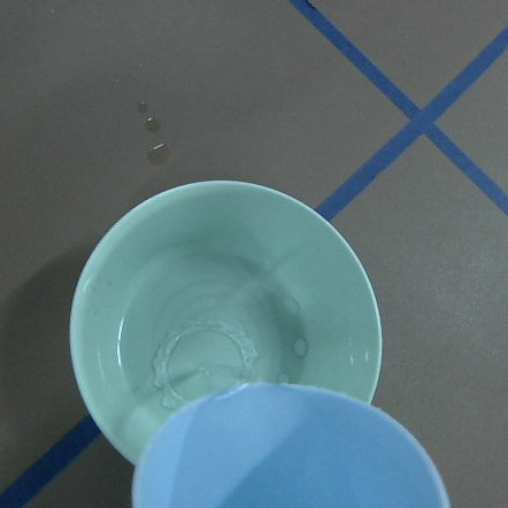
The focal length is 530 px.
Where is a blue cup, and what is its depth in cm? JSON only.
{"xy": [259, 466], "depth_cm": 15.6}
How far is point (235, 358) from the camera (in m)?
0.24
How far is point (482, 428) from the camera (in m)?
0.26
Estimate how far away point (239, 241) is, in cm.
23.8
